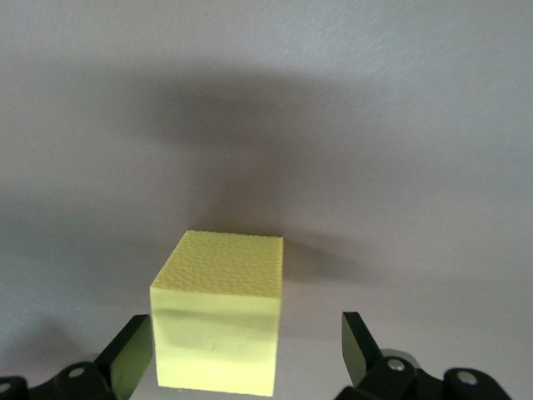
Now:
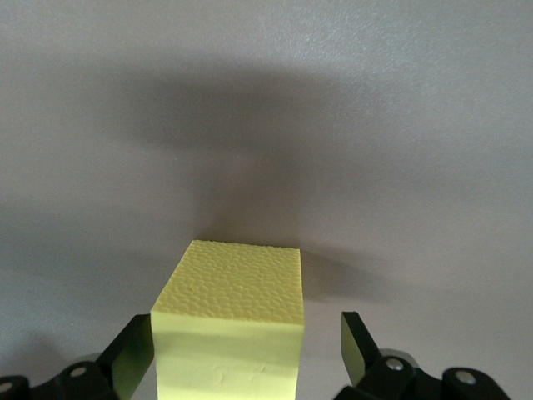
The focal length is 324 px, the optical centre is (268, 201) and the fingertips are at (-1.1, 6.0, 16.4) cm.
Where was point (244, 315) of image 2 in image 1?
[229, 291]
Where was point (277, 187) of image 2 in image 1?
[265, 181]
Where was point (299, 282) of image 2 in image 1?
[279, 265]
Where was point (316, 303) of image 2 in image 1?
[300, 286]
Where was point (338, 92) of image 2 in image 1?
[332, 94]
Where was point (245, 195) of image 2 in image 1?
[235, 189]
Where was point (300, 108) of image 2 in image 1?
[293, 109]
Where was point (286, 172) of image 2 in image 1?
[273, 169]
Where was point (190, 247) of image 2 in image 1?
[184, 236]
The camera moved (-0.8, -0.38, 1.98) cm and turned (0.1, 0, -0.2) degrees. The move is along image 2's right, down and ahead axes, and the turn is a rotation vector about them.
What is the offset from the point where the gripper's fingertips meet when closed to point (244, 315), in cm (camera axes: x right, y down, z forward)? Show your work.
In image 1: (229, 291)
Lens distortion: small
With the camera's turn undone = (229, 291) rotated by (-0.1, 0, 0.2) degrees = (229, 291)
Parallax in y = 291 − 315 = -24 px
Pixels from centre = 291 − 201 = 90 px
Depth = (focal length × move down − pixels from centre × move ahead) / parallax = (324 × (-0.38) − 90 × 1.98) / (-24) = (-123.12 − 178.2) / (-24) = -301.32 / (-24) = 12.6 cm
Right of the camera = (x − centre x) × depth / focal length = (244 − 268) × 12.6 / 324 = -0.9 cm
Down from the camera = (y − centre y) × depth / focal length = (315 − 201) × 12.6 / 324 = 4.4 cm
Offset = (right, down, depth) − fingertips = (-0.9, 4.4, 12.6) − (-1.1, 6.0, 16.4) = (0.2, -1.6, -3.8) cm
Is that point where the fingertips would close? no
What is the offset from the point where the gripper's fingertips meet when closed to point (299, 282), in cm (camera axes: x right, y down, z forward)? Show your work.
In image 1: (279, 265)
Lens distortion: small
With the camera's turn undone = (279, 265) rotated by (-0.1, 0, 0.2) degrees = (279, 266)
Parallax in x = 279 − 299 = -20 px
Pixels from centre = 279 − 268 = 11 px
Depth = (focal length × move right − pixels from centre × move ahead) / parallax = (324 × (-0.8) − 11 × 1.98) / (-20) = (-259.2 − 21.78) / (-20) = -280.98 / (-20) = 14.0 cm
Right of the camera = (x − centre x) × depth / focal length = (299 − 268) × 14.0 / 324 = 1.3 cm
Down from the camera = (y − centre y) × depth / focal length = (282 − 201) × 14.0 / 324 = 3.5 cm
Offset = (right, down, depth) − fingertips = (1.3, 3.5, 14.0) − (-1.1, 6.0, 16.4) = (2.4, -2.5, -2.4) cm
Is that point where the fingertips would close? no
